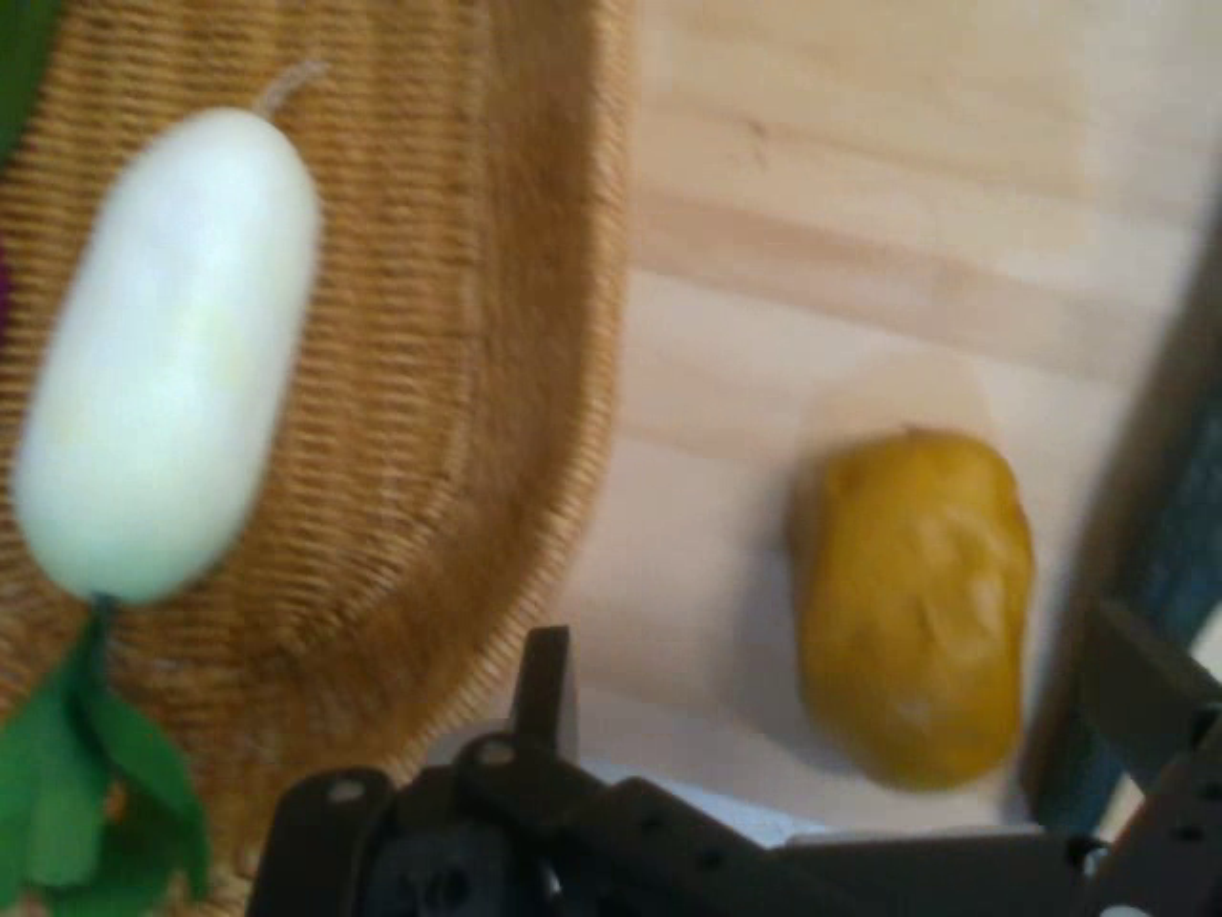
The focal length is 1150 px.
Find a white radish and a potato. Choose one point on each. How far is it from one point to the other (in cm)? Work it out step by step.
White radish: pixel (170, 356), depth ≈ 27.4 cm
Potato: pixel (913, 600), depth ≈ 27.4 cm
Gap across the image ≈ 18.4 cm
Depth gap = 27.4 - 27.4 = 0.0 cm
Straight-line distance = √(gap across the image² + depth gap²) = √(18.4² + 0.0²) = 18.4 cm
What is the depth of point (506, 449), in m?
0.320
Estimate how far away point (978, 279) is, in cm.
32.6
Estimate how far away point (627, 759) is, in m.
0.323
